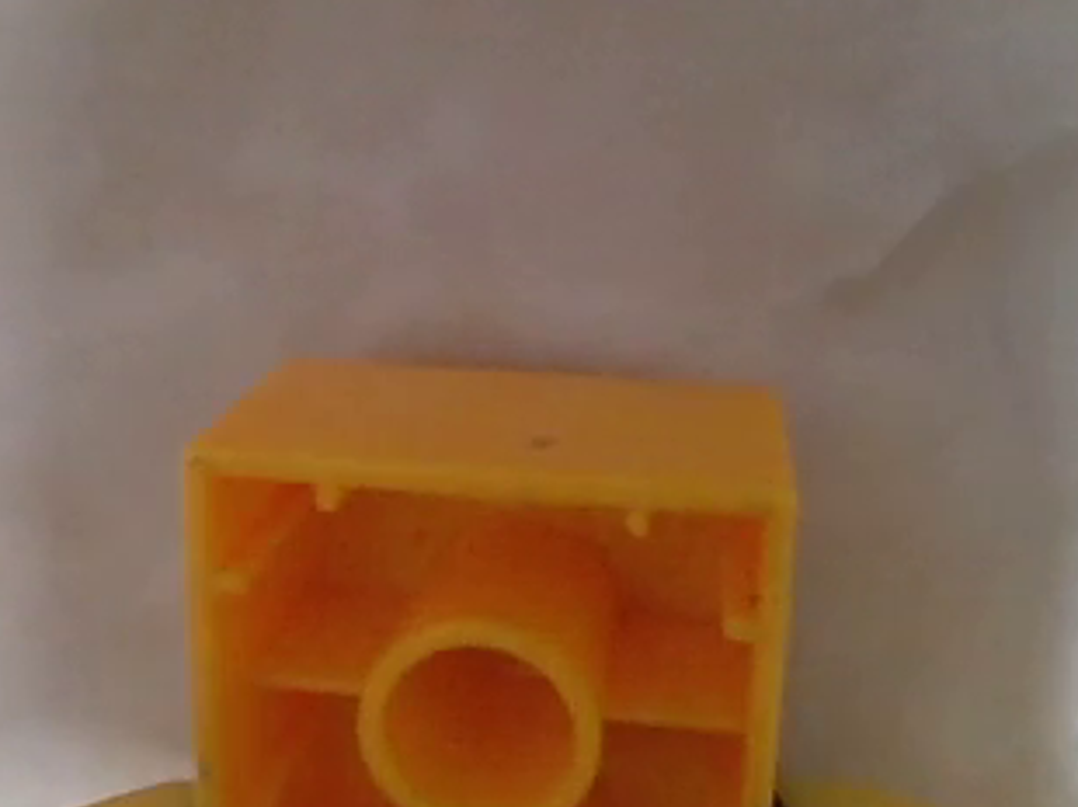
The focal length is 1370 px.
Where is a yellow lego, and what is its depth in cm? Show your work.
Pixel: (495, 596)
Edges: (199, 756), (773, 756)
Size in the image = 773 - 199 = 574 px
Real size ~ 3.3 cm
Depth = focal length * real size / size in the image = 1370 * 3.3 / 574 = 7.9 cm
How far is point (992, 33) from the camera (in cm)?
8.2
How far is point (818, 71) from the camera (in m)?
0.084
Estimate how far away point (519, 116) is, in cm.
8.8
